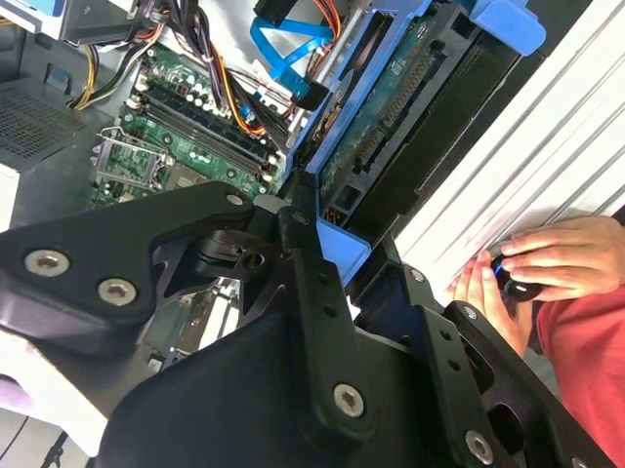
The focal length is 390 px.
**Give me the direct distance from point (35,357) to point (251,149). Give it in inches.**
14.0 in

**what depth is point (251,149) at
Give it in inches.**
15.8 in

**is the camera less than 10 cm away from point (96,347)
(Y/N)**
Y

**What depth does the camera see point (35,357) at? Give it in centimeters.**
6.0 cm

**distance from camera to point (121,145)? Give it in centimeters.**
41.4 cm

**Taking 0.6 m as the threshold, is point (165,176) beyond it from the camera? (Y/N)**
N

